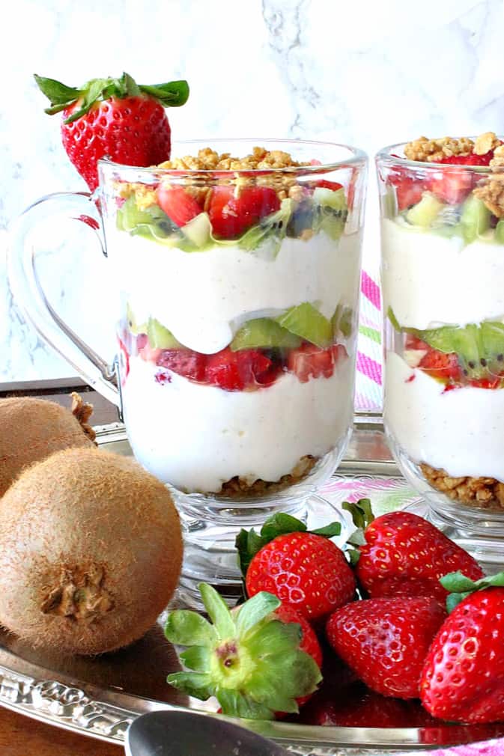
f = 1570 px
Between the strawberry with green stem @ column 242, row 656 and the glass mug @ column 224, row 324, the more distant from the lens is the glass mug.
In camera coordinates, the sliced kiwi @ column 263, row 335 has a depth of 503 mm.
The range from the camera to the sliced strawberry @ column 239, row 209 is 488 mm.
From where the picture was taken, the red strawberry piece @ column 114, row 122 is about 532 mm away.
